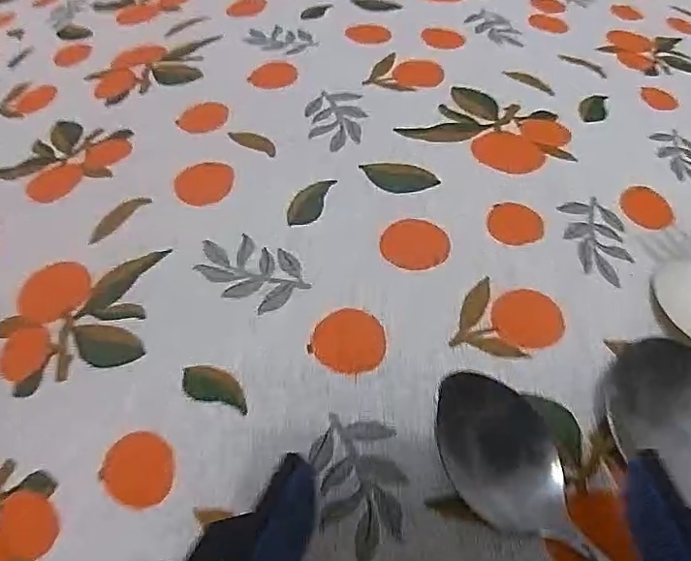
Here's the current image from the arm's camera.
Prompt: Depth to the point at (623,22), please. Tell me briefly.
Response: That's 28.8 centimetres.

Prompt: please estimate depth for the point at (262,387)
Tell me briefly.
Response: Around 15.8 centimetres.

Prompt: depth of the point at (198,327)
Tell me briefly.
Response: Depth: 17.0 centimetres.

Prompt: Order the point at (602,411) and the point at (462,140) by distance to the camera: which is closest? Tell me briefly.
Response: The point at (602,411) sits closer.

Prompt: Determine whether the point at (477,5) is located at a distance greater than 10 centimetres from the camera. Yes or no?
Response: Yes.

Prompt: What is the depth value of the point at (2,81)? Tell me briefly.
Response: Maybe 26.6 centimetres.

